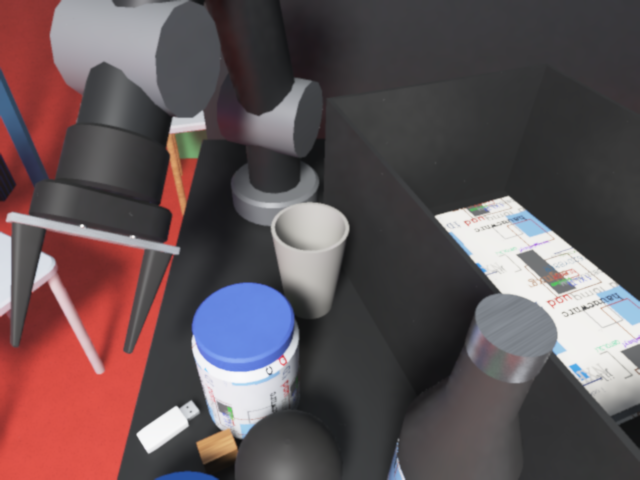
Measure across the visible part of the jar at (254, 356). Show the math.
Actual size: about 7.0 cm
Opposite edges: (199, 371), (298, 345)
Size in pixels = sqrt((298 - 199)^2 + (371 - 345)^2) = 102 px
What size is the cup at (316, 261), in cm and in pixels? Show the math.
Actual size: about 10.9 cm
Opposite edges: (305, 203), (326, 312)
Size in pixels = sqrt((326 - 305)^2 + (312 - 203)^2) = 111 px
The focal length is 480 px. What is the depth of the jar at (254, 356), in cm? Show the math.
Distance = focal length * actual size / size in pixels = 480 * 7.0 / 102 = 32.9 cm
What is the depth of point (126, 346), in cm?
35.6
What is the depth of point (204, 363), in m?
0.327
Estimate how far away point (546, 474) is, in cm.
26.7
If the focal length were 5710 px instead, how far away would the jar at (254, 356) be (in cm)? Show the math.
Distance = focal length * actual size / size in pixels = 5710 * 7.0 / 102 = 391.9 cm
